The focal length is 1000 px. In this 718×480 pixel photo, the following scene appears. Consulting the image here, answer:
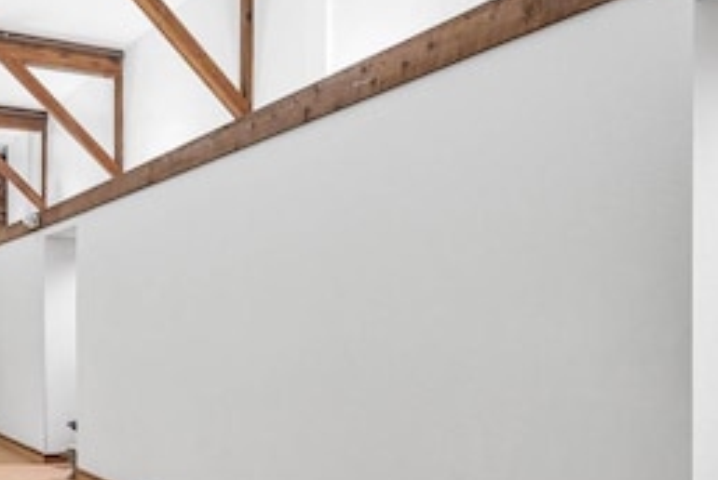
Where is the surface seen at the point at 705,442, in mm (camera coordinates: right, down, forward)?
(1053, 614, 2882)

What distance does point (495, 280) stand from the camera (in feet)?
12.6

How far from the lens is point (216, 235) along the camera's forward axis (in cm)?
673

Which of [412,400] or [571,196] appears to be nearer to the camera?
[571,196]

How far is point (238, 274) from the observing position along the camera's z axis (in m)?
6.31

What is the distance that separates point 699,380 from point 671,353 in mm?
129

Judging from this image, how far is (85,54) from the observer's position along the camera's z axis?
32.3ft

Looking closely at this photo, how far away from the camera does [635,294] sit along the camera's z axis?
124 inches

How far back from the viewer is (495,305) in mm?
3846

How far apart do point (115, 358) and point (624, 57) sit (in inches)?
244

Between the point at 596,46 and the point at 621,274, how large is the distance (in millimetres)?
796

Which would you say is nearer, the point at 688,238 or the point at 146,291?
the point at 688,238

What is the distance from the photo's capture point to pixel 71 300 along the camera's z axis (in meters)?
11.3

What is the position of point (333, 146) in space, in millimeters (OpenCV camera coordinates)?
(-102, -465, 5241)

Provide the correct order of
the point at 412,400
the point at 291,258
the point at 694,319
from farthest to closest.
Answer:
the point at 291,258 > the point at 412,400 > the point at 694,319

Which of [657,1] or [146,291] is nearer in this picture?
[657,1]

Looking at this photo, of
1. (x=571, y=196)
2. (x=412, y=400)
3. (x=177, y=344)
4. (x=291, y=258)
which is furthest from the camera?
(x=177, y=344)

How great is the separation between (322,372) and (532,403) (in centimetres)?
178

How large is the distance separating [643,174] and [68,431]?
9.02m

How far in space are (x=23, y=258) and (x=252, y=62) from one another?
619 centimetres

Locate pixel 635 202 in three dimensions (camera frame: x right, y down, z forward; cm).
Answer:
(90, -13, 317)

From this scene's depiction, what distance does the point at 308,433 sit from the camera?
5308mm

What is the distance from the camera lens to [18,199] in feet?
51.9
